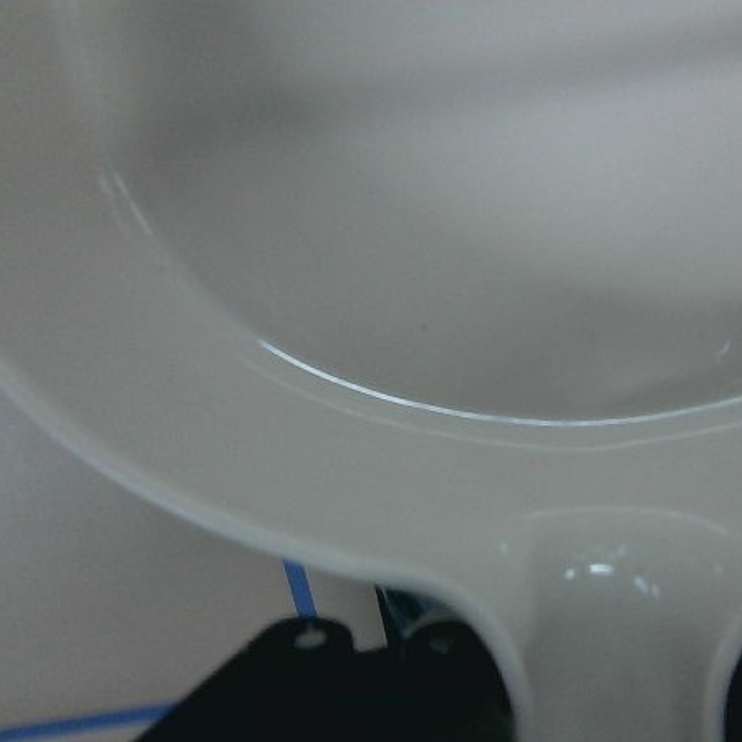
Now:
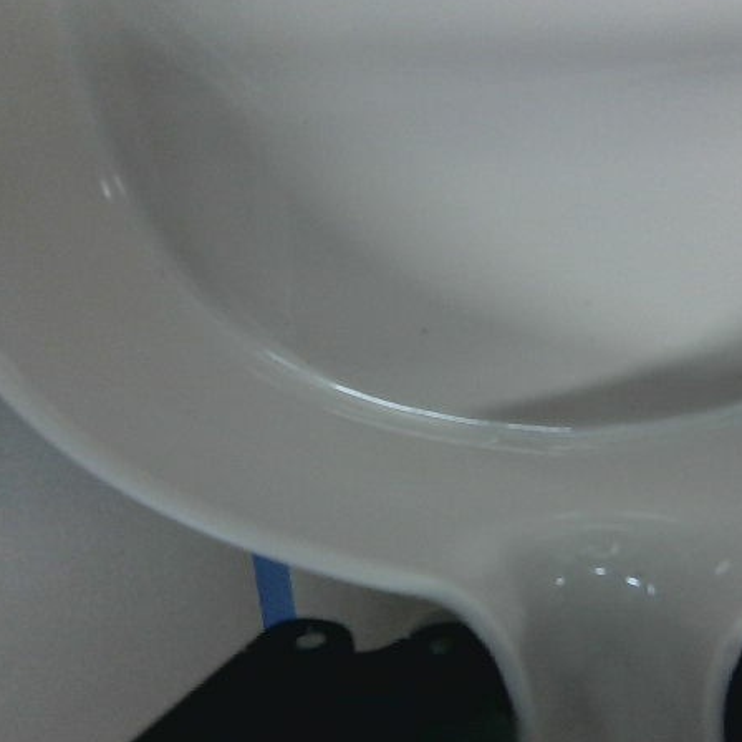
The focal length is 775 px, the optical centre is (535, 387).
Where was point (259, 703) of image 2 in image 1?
on the gripper
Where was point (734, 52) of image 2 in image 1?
out of view
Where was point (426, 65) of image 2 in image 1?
out of view
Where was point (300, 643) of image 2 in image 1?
on the gripper
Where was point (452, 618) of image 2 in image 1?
on the gripper
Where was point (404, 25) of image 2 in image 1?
out of view
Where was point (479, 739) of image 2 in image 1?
on the gripper
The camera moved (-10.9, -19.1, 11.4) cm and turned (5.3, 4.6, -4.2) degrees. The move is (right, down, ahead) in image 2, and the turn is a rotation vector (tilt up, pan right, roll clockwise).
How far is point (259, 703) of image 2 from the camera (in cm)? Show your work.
In image 1: it moves with the camera, so can't triangulate
Depth ≈ 9.8 cm
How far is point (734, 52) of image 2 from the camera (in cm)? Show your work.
In image 1: out of view, so can't triangulate
Depth ≈ 16.8 cm
